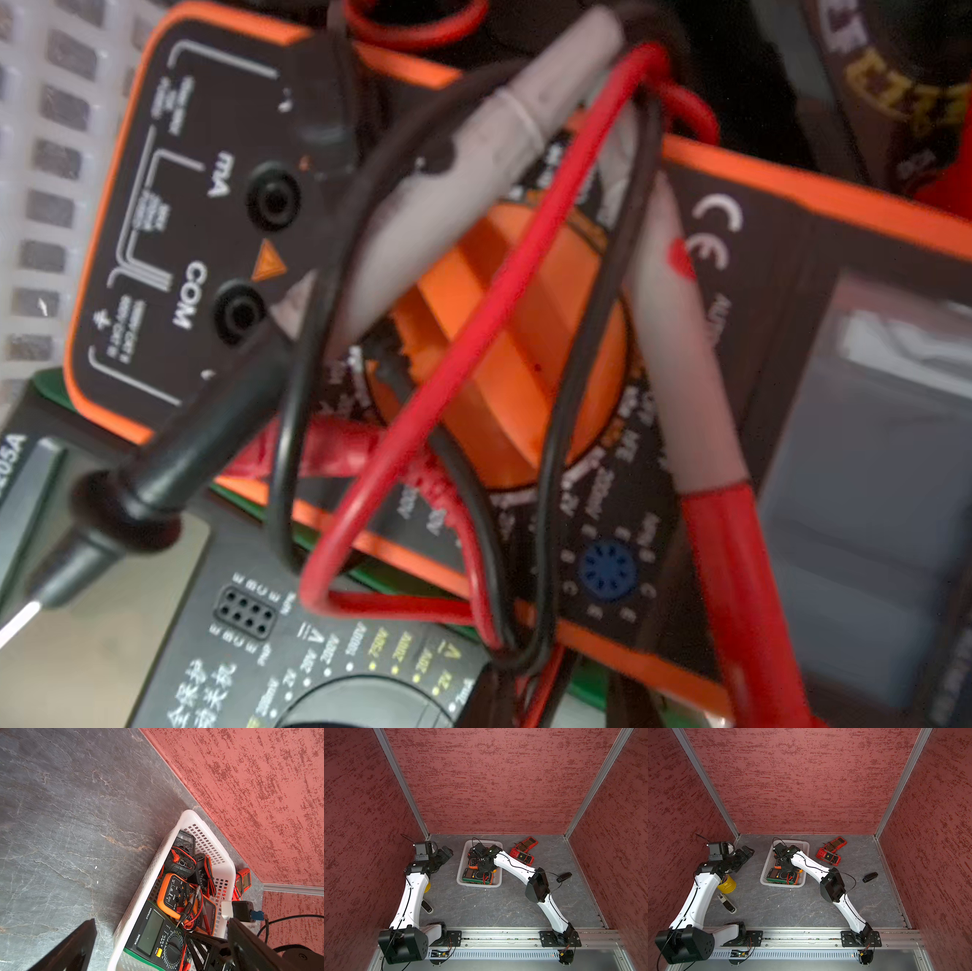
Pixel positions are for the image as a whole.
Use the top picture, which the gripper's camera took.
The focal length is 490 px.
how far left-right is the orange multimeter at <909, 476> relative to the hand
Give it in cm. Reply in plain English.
Measured left/right from the fingertips, the orange multimeter at <909, 476> sits 5.1 centimeters to the right.
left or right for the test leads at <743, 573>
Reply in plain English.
From the hand's current position, the test leads at <743, 573> is to the right.
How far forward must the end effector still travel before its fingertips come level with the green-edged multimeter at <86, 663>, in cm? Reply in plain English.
In the pointing direction, the distance still to close between the jaws and the green-edged multimeter at <86, 663> is 1.0 centimeters.
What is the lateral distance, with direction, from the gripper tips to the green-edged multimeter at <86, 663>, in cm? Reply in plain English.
The left/right gap between the gripper fingers and the green-edged multimeter at <86, 663> measures 10.3 centimeters to the left.
